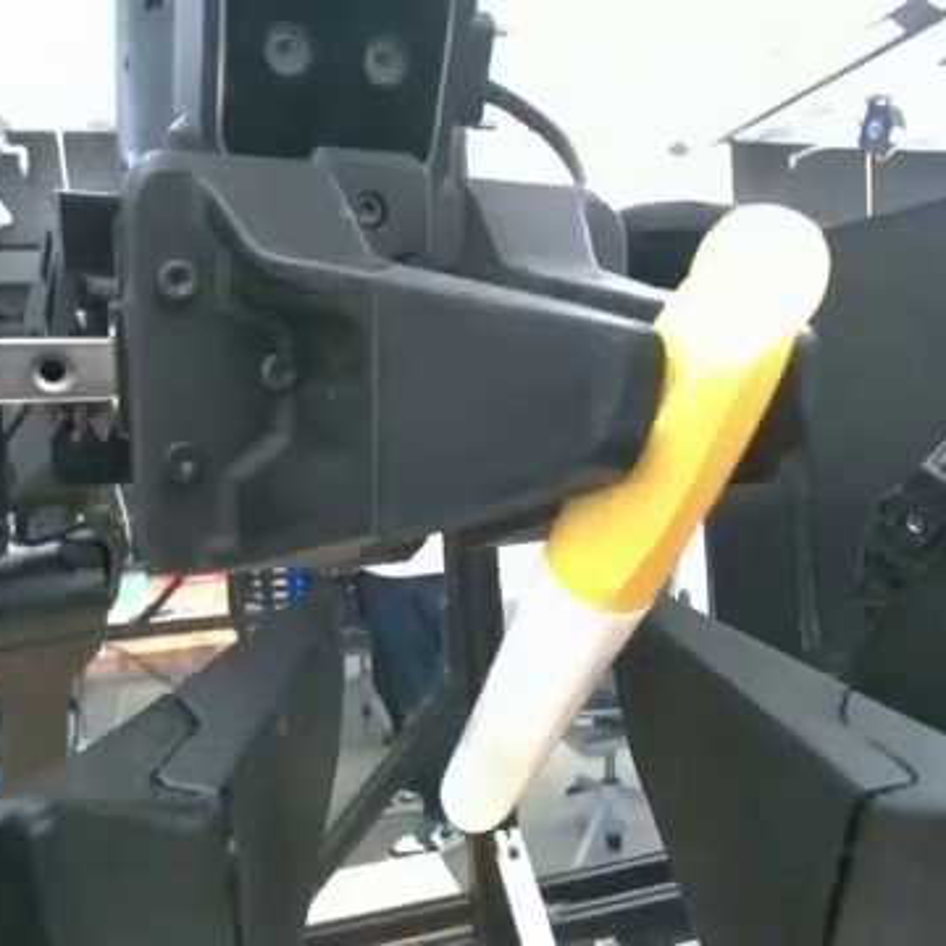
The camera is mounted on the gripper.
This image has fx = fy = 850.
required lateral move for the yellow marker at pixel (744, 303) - right
